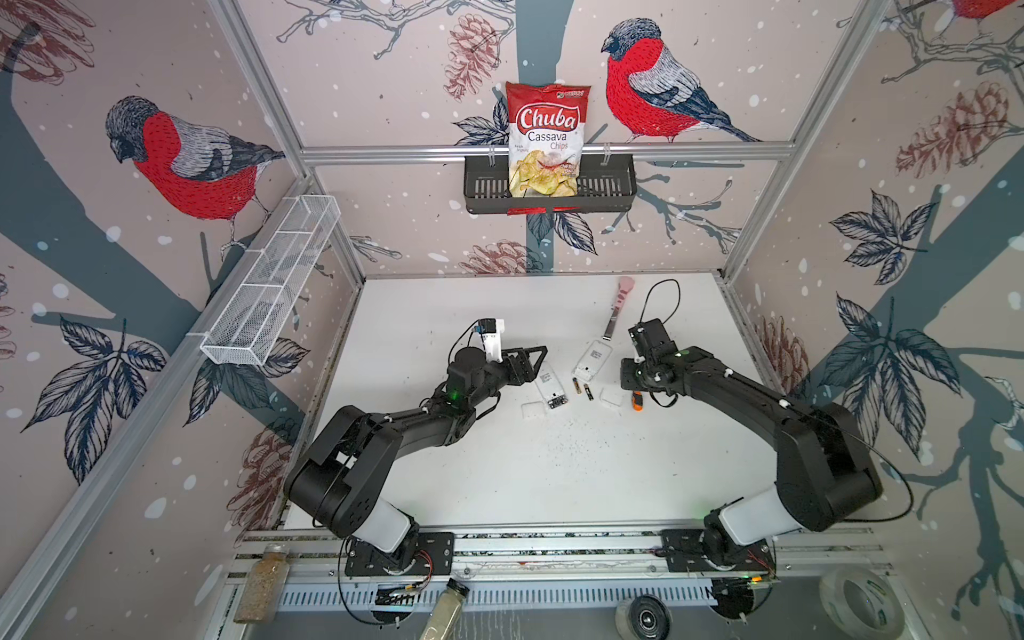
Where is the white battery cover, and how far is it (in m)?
(535, 409), 0.939 m
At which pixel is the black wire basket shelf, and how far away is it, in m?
(608, 183), 0.965 m
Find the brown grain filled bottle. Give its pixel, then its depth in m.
(259, 598), 0.668 m
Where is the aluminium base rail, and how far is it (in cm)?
(627, 559), 73.6 cm
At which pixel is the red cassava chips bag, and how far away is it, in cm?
(547, 125), 84.5 cm
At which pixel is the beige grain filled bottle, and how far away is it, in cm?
(447, 612), 65.8 cm
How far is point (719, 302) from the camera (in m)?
1.187
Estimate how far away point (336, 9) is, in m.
0.752
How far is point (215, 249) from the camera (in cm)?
72.3
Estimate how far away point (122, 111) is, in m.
0.564
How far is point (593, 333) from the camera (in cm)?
107.9
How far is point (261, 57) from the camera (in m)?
0.792
